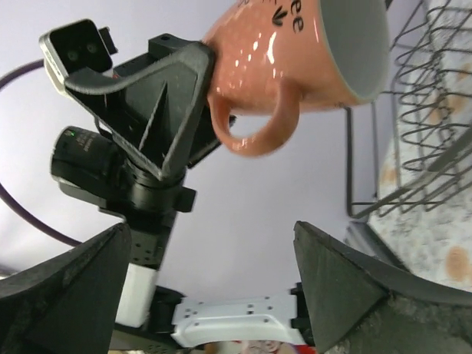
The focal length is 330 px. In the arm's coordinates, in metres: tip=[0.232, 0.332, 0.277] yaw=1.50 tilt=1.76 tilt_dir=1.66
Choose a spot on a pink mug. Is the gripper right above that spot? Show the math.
Pink mug: at (302, 49)
Going straight down, the gripper lands: right of the image
Offset right in the image ≈ 0.051 m (measured parallel to the ground, though from here the point appears left of the landing spot)
Offset up in the image ≈ -0.060 m
Image right, in the arm's axes = (cos(yaw), sin(yaw)) = (cos(1.50), sin(1.50)) = (0.071, 0.997)
Image up, in the arm's axes = (-sin(yaw), cos(yaw)) = (-0.997, 0.071)
Move = offset right × image right + offset up × image up = 0.051 × (0.071, 0.997) + (-0.060) × (-0.997, 0.071) = (0.063, 0.047) m
New position = tip + move = (0.232, 0.332) + (0.063, 0.047) = (0.295, 0.379) m
Distance to move = √(0.063² + 0.047²) = 0.079 m
Lined up (within 0.02 m)? 0.079 ≥ 0.02, so no
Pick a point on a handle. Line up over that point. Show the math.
Handle: at (252, 146)
Going straight down, the gripper lands: right of the image
Offset right in the image ≈ 0.023 m (measured parallel to the ground, though from here the point appears left of the landing spot)
Offset up in the image ≈ -0.033 m
Image right, in the arm's axes = (cos(yaw), sin(yaw)) = (cos(1.50), sin(1.50)) = (0.071, 0.997)
Image up, in the arm's axes = (-sin(yaw), cos(yaw)) = (-0.997, 0.071)
Move = offset right × image right + offset up × image up = 0.023 × (0.071, 0.997) + (-0.033) × (-0.997, 0.071) = (0.035, 0.021) m
New position = tip + move = (0.232, 0.332) + (0.035, 0.021) = (0.267, 0.353) m
Distance to move = √(0.035² + 0.021²) = 0.041 m
Already lined up (within 0.02 m)? 0.041 ≥ 0.02, so no
